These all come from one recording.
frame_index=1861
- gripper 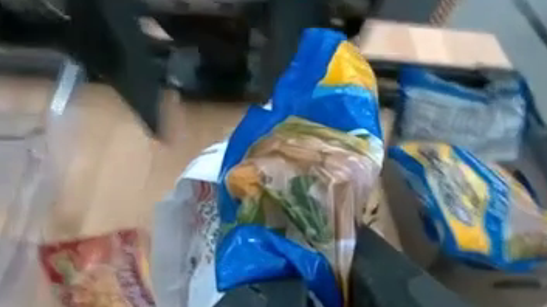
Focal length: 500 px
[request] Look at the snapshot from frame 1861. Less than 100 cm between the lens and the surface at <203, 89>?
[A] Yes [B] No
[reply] [A]
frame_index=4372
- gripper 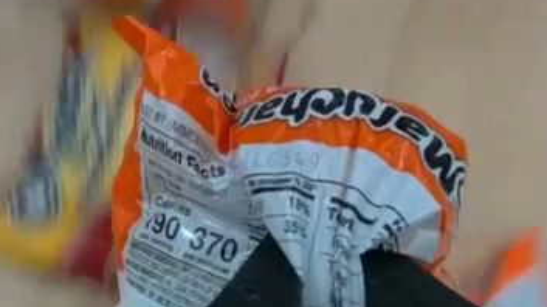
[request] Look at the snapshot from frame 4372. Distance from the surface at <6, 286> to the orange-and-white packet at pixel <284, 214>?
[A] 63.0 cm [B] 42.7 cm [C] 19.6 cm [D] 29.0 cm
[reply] [C]
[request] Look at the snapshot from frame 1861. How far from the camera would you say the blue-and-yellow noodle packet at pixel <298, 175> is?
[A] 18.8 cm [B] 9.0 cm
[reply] [B]
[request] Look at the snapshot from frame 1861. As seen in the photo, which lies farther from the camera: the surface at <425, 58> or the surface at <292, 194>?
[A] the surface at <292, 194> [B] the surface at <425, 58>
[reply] [B]
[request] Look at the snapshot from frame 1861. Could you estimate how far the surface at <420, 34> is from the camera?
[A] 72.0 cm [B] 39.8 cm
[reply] [A]
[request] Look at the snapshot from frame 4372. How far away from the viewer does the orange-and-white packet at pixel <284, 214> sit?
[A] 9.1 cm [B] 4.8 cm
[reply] [A]
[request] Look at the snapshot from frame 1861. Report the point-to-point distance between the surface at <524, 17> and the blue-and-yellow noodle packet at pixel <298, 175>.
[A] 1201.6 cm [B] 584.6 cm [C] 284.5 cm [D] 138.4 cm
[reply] [C]
